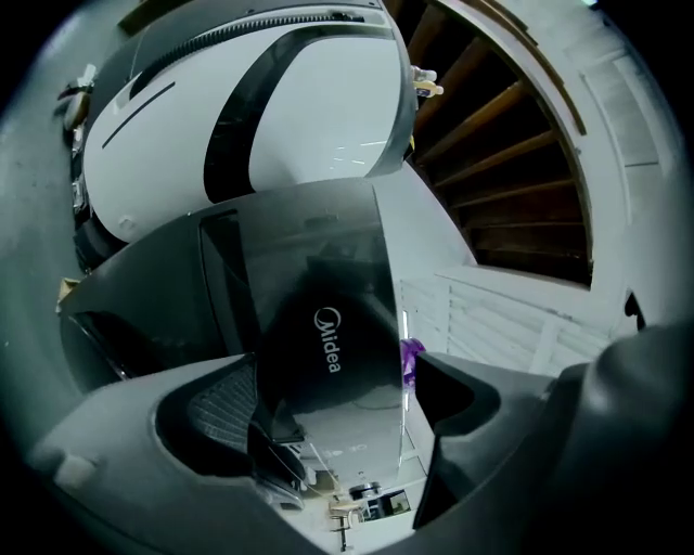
- Can you tell me which is farther away, the spot at (x=264, y=186) or the spot at (x=476, y=320)?
- the spot at (x=476, y=320)
- For this image, determine the depth of the spot at (x=493, y=240).
- 1270 mm
- how far away is the spot at (x=370, y=130) from the camera in this shot
- 248 mm
- I'd like the distance from the camera to the spot at (x=370, y=126).
- 240 mm
- Any idea how far the spot at (x=493, y=240) is from the spot at (x=370, y=126)?
- 1753 mm
